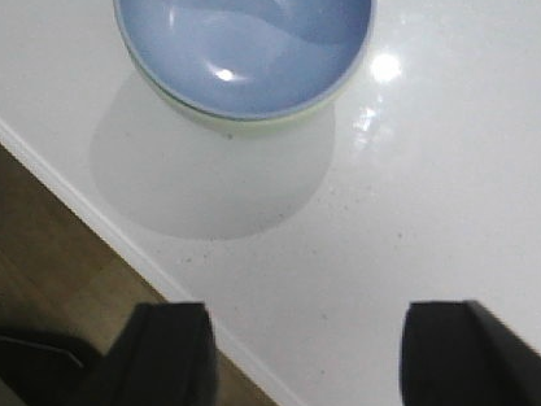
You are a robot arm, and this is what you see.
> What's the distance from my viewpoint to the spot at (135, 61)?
About 0.322 meters.
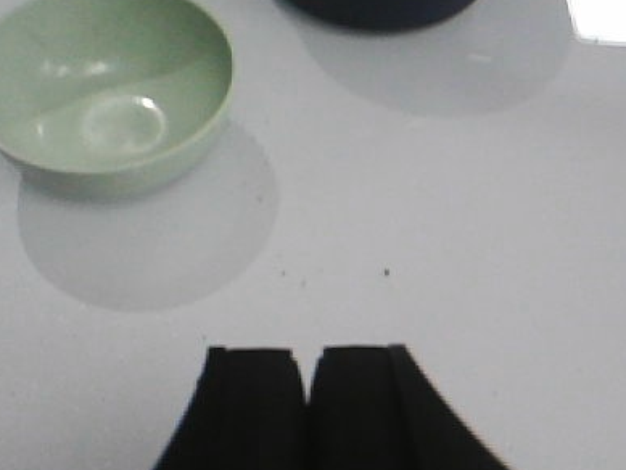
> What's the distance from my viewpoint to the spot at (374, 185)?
About 0.437 meters.
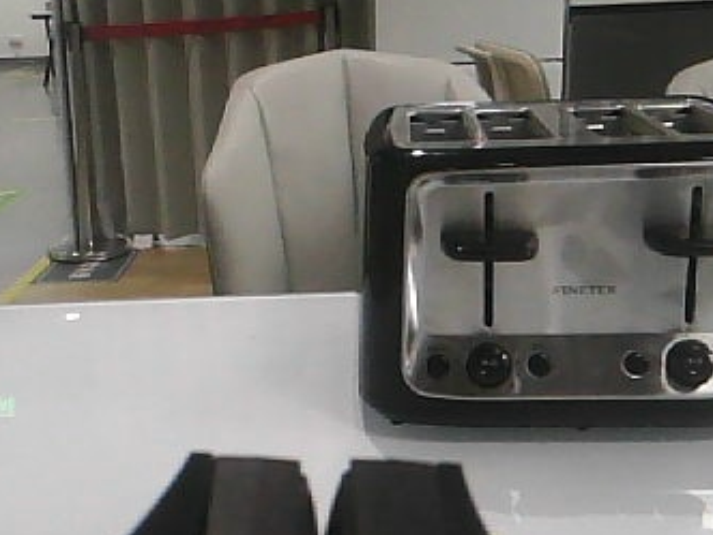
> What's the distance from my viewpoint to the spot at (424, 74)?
About 1.619 meters.
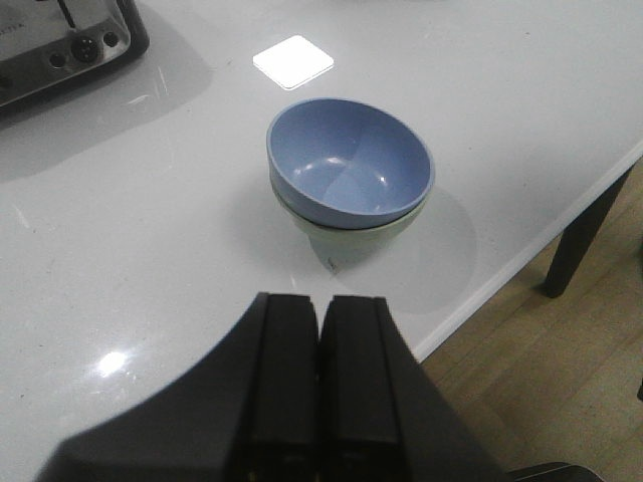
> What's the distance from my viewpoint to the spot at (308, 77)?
About 0.569 meters.
